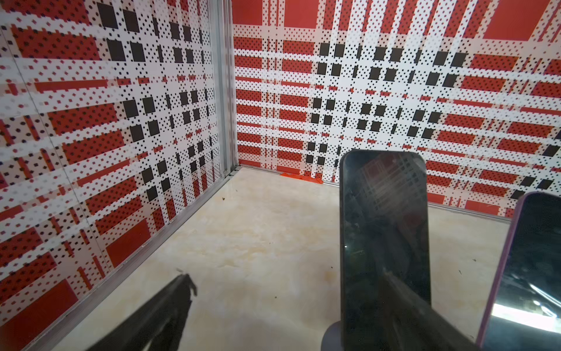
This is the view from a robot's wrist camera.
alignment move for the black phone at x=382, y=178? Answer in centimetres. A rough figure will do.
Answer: right 8, then up 2
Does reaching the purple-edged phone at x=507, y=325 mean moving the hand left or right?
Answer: right
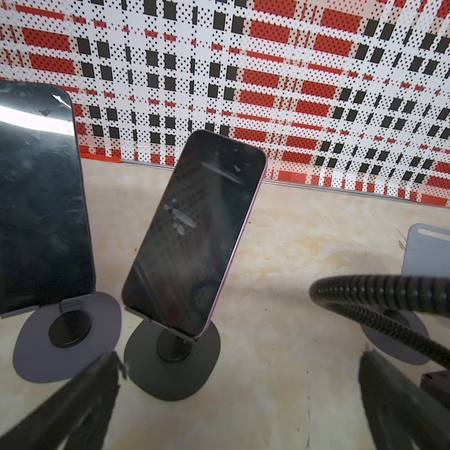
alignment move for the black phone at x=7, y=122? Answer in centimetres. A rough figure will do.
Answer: left 15, then up 7
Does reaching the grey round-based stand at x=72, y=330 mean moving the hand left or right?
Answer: left
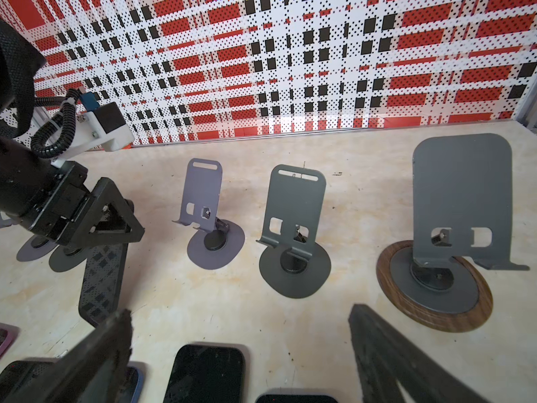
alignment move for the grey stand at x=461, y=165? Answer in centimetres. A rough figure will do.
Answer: right 18, then up 3
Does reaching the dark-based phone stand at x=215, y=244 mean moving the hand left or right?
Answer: left
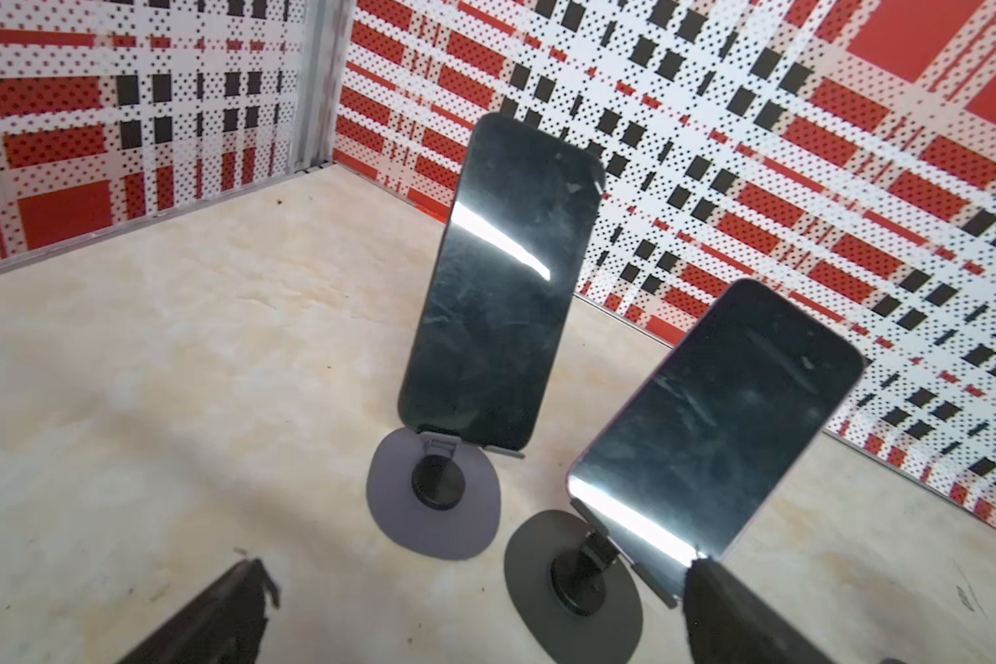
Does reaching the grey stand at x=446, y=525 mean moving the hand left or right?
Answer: left
